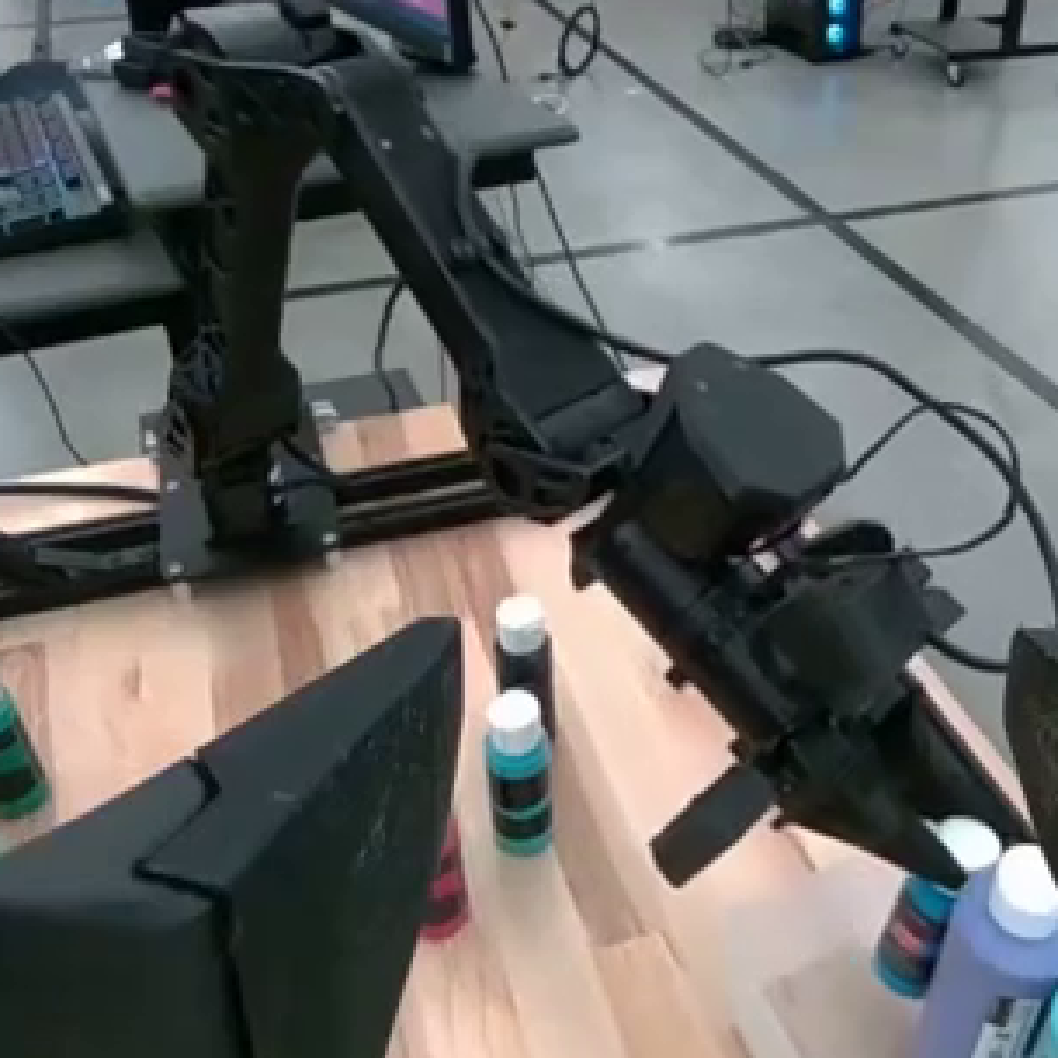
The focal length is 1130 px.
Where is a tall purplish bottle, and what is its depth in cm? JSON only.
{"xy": [1007, 959], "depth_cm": 42.0}
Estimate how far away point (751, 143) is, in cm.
416.7
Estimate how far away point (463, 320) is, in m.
0.471
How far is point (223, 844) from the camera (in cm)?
6.4
